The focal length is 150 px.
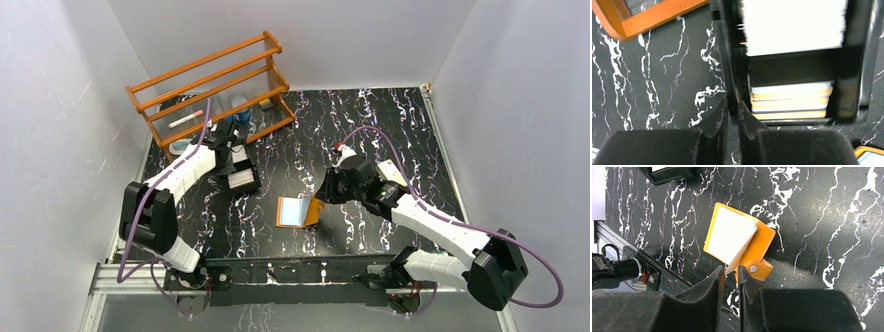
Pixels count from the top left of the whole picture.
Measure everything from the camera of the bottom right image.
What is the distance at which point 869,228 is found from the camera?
183 mm

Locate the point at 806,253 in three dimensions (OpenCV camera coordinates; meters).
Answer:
(0.102, 0.004, 0.222)

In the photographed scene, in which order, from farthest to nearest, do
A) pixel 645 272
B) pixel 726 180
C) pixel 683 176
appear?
pixel 645 272 > pixel 683 176 > pixel 726 180

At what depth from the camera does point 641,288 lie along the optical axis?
480 mm

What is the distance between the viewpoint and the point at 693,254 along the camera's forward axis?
1.115ft

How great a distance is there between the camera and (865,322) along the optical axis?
0.196 meters

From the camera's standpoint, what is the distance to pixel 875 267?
185mm

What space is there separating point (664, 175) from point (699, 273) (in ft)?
0.718

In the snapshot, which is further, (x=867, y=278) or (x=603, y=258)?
(x=603, y=258)

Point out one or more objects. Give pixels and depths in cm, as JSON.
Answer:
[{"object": "metal rail", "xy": [616, 237], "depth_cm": 51.9}, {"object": "orange card holder", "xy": [764, 240], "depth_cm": 19.9}]

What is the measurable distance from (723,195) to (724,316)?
0.822 ft

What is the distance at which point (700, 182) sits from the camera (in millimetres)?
303

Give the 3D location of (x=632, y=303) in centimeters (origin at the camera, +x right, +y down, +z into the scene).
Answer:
(-2.3, 1.1, 3.2)

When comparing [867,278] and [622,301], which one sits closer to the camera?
[622,301]

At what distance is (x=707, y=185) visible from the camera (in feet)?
0.969

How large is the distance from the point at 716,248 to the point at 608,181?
1.646 feet

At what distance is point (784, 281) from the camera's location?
244mm
